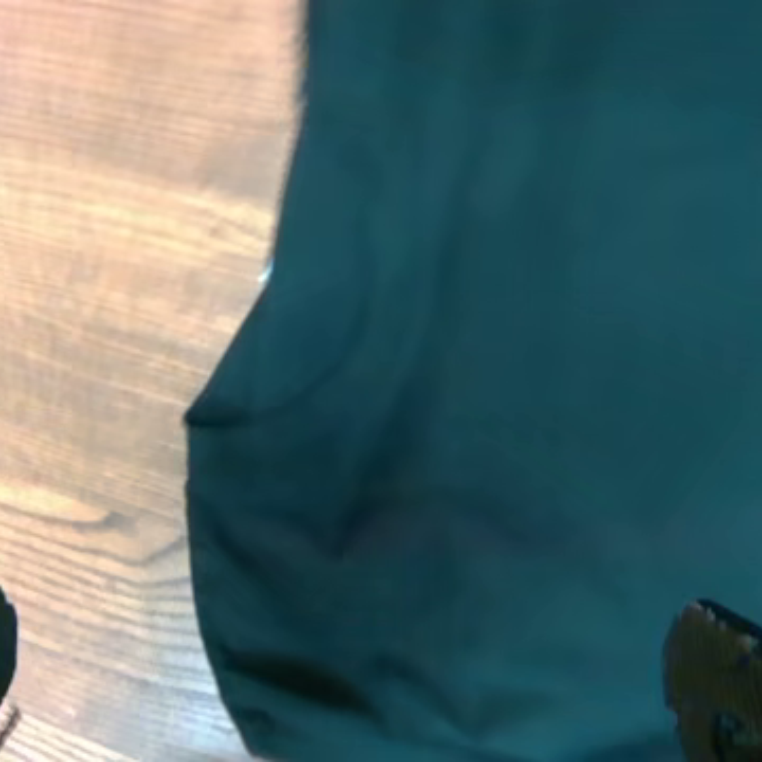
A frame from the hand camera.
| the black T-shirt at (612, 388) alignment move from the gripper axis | Right: 114 mm and down: 59 mm. |
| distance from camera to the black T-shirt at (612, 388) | 293 mm. |
